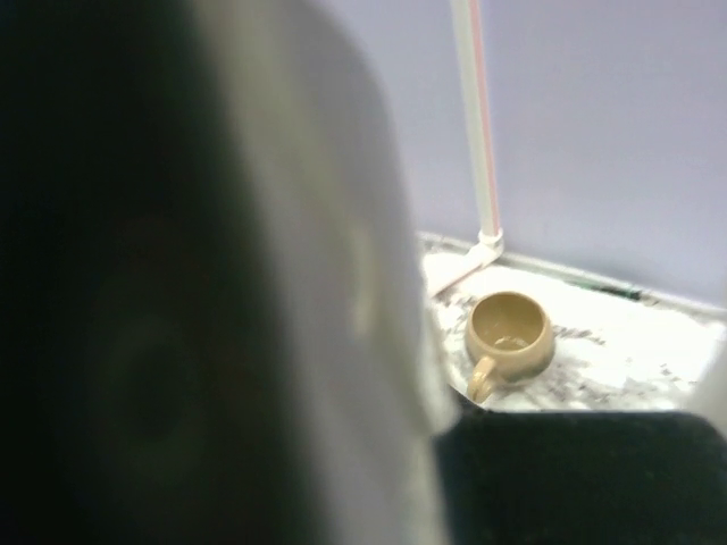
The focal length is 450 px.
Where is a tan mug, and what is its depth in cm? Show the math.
Pixel: (508, 335)
Edges: (508, 292), (511, 385)
Apparent size = √((511 − 508)² + (385 − 292)²) = 93 px
Physical size ≈ 10.6 cm
Depth = focal length × physical size ÷ apparent size = 450 × 10.6 ÷ 93 = 51.3 cm
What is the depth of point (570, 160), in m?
0.501
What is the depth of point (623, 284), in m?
0.586
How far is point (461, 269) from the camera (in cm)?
65.0
